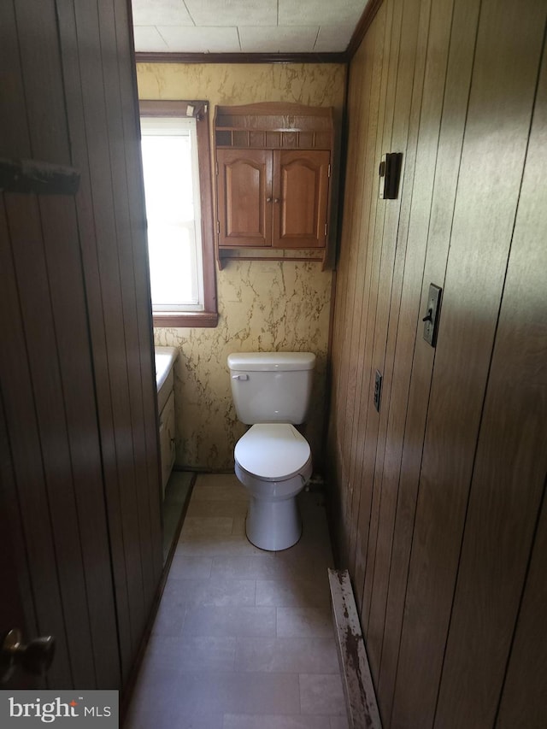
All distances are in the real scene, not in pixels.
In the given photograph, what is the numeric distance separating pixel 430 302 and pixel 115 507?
3.38 ft

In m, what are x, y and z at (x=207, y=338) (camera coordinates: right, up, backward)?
(-0.37, 0.15, -2.54)

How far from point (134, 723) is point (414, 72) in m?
2.02

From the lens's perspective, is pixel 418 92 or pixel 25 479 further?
pixel 418 92

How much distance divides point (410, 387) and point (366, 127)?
1.11 m

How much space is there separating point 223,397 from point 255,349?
13.7 inches

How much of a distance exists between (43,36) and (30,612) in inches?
42.9

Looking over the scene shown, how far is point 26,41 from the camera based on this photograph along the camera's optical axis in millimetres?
816

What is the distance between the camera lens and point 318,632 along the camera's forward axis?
178cm

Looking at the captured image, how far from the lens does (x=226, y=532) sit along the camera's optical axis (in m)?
2.31

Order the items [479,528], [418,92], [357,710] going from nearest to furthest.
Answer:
[479,528], [418,92], [357,710]

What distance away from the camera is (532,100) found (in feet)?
1.94

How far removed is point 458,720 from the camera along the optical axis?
2.54 ft

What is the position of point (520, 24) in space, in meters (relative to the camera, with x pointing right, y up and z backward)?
(0.34, 0.46, -0.63)

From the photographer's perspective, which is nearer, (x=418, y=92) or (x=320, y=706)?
(x=418, y=92)

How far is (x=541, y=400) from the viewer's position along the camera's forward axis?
0.56 m

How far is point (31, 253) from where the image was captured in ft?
2.76

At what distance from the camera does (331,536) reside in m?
2.28

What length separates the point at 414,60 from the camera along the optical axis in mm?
1093

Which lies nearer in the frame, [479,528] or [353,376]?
[479,528]

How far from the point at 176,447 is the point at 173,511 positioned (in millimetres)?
426

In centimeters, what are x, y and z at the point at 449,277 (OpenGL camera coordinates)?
(33, 17, -87)

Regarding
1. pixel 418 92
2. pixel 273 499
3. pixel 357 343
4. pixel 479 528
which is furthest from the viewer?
pixel 273 499
